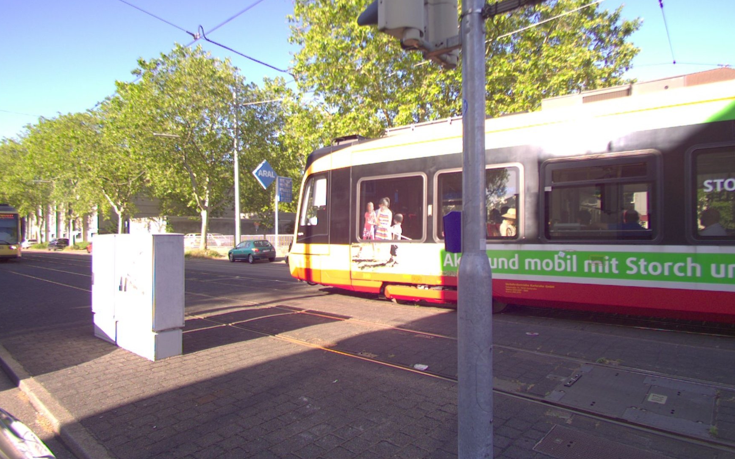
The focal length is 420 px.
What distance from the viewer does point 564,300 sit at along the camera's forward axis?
6354 millimetres

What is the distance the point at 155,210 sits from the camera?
223ft

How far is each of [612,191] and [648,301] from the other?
3123 mm

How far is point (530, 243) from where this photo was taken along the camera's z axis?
6.63 m

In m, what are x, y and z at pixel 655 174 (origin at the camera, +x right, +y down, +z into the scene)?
(4.38, -0.81, 6.50)

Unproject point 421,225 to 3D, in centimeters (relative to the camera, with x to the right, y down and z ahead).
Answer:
(98, -8, 770)

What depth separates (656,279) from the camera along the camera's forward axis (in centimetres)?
572

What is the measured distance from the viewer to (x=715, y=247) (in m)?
5.36

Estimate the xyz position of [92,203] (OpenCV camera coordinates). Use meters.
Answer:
(-30.19, -2.82, 45.96)

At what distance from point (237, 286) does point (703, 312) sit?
10470 millimetres

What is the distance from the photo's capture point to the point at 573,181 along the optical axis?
20.6 feet

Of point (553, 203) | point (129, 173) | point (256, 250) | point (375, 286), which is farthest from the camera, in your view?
point (129, 173)

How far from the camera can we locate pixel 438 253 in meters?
7.48

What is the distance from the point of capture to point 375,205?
27.2 ft

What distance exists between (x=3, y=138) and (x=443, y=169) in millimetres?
80951

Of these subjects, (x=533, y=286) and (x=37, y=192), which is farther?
(x=37, y=192)

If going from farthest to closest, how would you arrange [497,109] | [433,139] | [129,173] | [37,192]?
[37,192], [129,173], [433,139], [497,109]

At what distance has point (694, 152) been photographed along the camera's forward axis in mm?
5573

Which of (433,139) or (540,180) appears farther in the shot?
(540,180)

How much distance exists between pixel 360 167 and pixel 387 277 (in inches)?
86.3

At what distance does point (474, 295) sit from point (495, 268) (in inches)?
22.8

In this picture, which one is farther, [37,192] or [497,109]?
[37,192]

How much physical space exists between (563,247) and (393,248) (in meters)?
2.93
